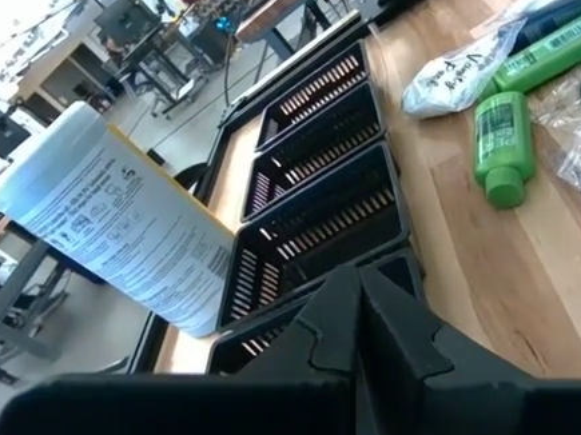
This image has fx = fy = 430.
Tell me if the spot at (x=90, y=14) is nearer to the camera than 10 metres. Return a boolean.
True

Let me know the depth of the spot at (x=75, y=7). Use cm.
~492.5 centimetres.

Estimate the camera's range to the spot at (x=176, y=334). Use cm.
~45.4 centimetres.

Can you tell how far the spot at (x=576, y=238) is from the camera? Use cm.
~22.7 centimetres.

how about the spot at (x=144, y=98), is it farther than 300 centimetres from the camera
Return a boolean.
True

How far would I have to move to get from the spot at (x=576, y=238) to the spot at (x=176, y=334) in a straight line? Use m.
~0.372 metres.

